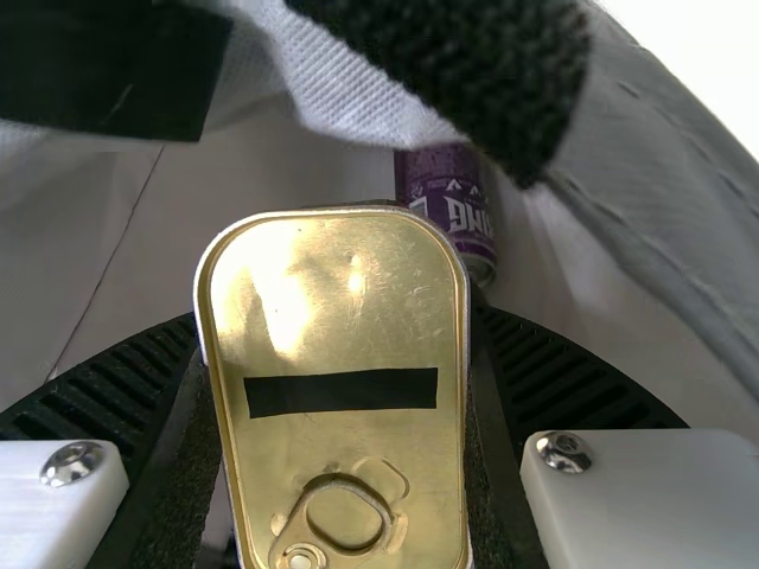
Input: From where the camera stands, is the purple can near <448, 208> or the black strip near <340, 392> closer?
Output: The black strip.
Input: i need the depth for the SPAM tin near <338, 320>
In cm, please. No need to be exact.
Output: 9 centimeters.
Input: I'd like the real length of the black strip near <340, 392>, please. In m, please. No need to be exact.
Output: 0.04 meters.
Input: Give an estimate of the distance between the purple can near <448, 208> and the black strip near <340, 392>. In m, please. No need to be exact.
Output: 0.17 meters.
